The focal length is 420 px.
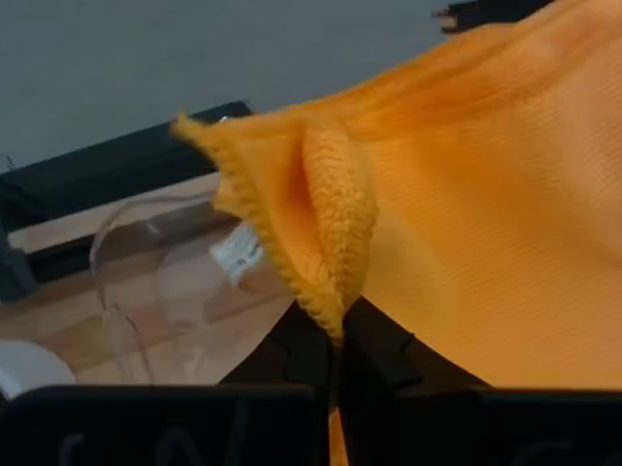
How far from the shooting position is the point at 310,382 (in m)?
0.060

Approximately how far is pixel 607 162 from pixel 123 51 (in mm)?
1361

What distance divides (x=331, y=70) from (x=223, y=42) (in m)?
0.343

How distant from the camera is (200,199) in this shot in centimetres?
30.7

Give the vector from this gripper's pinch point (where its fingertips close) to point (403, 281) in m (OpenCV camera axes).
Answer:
(0.025, -0.004, 0.033)

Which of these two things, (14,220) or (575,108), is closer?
(575,108)

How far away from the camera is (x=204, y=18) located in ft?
4.216

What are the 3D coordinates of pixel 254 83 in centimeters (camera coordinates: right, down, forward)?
(-17.3, -45.4, 127.1)

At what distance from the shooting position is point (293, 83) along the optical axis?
1295mm

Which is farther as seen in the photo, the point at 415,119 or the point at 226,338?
the point at 226,338

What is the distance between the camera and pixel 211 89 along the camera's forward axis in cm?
124.3

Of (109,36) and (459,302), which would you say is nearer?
(459,302)

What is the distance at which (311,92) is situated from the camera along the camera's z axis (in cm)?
129.9

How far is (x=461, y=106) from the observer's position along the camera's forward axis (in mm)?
144

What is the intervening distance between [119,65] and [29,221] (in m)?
1.087

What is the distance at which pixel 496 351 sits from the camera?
151 mm

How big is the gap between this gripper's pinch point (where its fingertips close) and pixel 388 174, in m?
0.060

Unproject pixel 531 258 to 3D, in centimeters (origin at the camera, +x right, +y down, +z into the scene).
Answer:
(7.9, 0.9, 15.2)

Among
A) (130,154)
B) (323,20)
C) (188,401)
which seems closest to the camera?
(188,401)

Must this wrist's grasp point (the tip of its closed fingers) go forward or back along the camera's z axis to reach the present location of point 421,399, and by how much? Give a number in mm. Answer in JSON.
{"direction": "back", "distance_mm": 57}

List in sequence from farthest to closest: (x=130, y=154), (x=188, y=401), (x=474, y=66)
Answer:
(x=130, y=154), (x=474, y=66), (x=188, y=401)

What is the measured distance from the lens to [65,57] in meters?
1.185

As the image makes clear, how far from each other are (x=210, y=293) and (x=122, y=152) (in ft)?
1.545

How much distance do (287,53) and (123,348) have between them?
1210 millimetres

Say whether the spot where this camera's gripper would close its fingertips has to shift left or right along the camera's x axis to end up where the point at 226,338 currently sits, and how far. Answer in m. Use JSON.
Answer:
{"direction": "left", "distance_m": 0.068}

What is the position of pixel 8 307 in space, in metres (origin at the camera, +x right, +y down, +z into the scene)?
(-0.209, 0.052, 0.279)

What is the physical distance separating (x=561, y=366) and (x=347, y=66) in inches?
52.10
